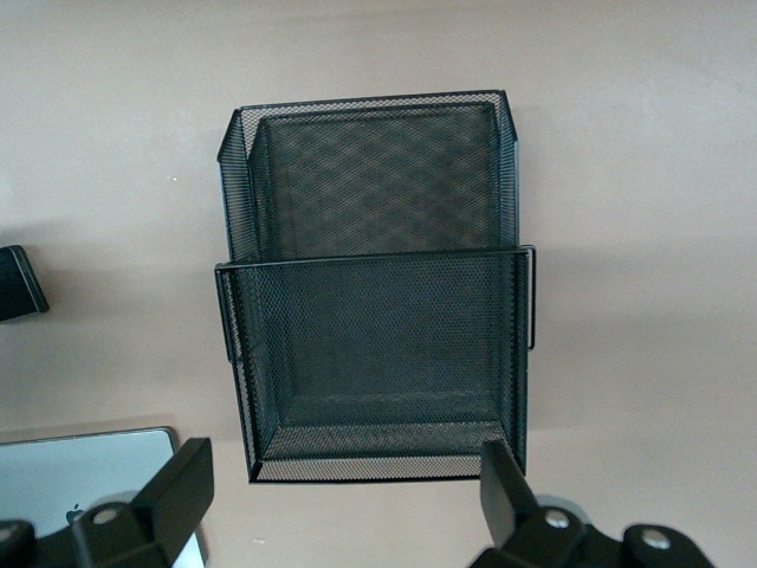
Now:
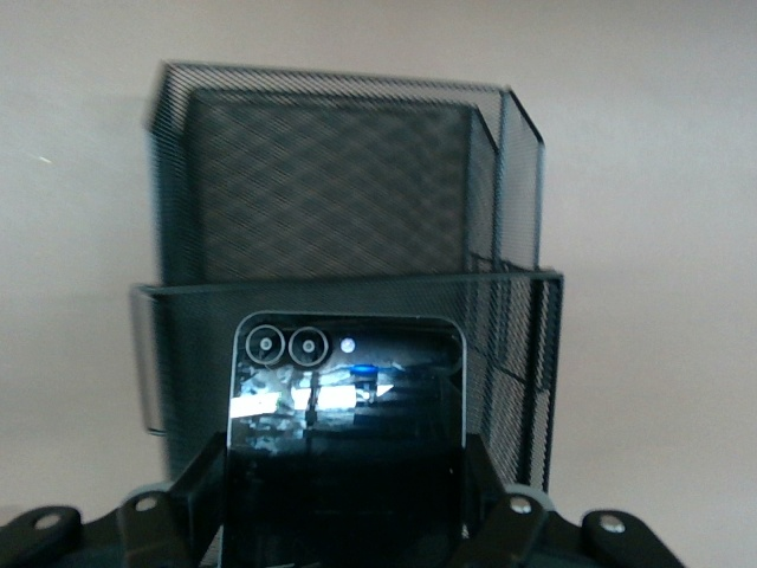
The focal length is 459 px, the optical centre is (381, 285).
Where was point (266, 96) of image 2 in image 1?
[317, 116]
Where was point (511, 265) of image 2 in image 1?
[507, 242]
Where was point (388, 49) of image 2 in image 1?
[413, 63]
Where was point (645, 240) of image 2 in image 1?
[686, 213]
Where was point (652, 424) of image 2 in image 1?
[704, 397]
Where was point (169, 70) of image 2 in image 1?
[238, 113]
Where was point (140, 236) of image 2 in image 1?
hidden
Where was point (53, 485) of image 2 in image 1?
[190, 402]
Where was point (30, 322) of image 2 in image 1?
[171, 290]
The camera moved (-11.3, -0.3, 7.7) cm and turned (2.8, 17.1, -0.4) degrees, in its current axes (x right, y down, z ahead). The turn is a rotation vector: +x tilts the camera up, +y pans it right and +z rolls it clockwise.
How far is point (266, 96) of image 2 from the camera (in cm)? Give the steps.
Match in image 1: (317, 116)
Lens distortion: small
Without the rotation = (317, 116) rotated by (-2.8, -17.1, 0.4) degrees = (170, 126)
Shift in x = 170 - 266 = -96 px
Pixels from centre = 170 - 381 = -211 px
Depth = (focal length * move right - pixels from centre * move ahead) / shift = (459 * (-11.3) - (-211) * 7.7) / (-96) = (-5186.7 - (-1624.7)) / (-96) = -3562 / (-96) = 37.1 cm
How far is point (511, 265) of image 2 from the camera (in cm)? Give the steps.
Match in image 1: (507, 242)
Lens distortion: small
Without the rotation = (507, 242) rotated by (-2.8, -17.1, 0.4) degrees = (367, 266)
Shift in x = 367 - 511 = -144 px
Pixels from centre = 367 - 381 = -14 px
Depth = (focal length * move right - pixels from centre * move ahead) / shift = (459 * (-11.3) - (-14) * 7.7) / (-144) = (-5186.7 - (-107.8)) / (-144) = -5078.9 / (-144) = 35.3 cm
